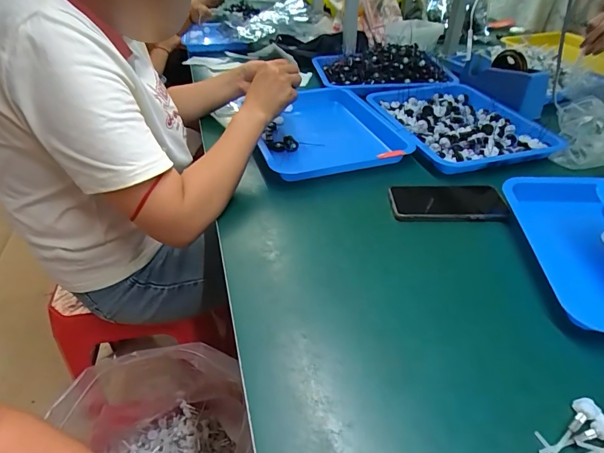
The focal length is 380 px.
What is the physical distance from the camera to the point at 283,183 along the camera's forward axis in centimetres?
62.4

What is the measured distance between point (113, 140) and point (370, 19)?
105.9 centimetres

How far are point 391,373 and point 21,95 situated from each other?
490mm

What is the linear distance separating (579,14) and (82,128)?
1749mm

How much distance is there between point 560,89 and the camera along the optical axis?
0.88m

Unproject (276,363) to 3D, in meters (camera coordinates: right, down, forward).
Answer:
(-0.025, 0.137, 0.382)

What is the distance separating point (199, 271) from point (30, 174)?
281 millimetres

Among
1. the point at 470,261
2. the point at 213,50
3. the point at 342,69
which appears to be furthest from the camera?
the point at 213,50

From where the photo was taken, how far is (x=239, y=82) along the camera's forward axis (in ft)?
2.44

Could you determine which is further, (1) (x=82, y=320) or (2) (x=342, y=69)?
(2) (x=342, y=69)

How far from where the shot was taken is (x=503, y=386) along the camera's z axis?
1.194ft

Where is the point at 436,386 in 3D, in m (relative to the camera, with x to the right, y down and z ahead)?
(0.128, 0.152, 0.363)

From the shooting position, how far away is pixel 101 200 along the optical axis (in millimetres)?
557

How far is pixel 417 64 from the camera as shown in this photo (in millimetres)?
917

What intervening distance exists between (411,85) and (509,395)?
27.92 inches

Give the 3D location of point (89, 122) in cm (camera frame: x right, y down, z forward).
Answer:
(-23.3, -11.4, 41.7)

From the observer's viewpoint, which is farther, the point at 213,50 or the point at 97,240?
the point at 213,50

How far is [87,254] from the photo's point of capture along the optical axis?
604mm

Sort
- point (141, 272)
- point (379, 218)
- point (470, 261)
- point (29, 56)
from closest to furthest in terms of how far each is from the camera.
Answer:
point (29, 56) < point (470, 261) < point (379, 218) < point (141, 272)

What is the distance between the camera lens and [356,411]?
0.34 m

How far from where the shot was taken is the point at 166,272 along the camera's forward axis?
647 millimetres

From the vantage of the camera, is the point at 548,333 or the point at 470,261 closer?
the point at 548,333

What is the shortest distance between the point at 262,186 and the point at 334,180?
4.75 inches
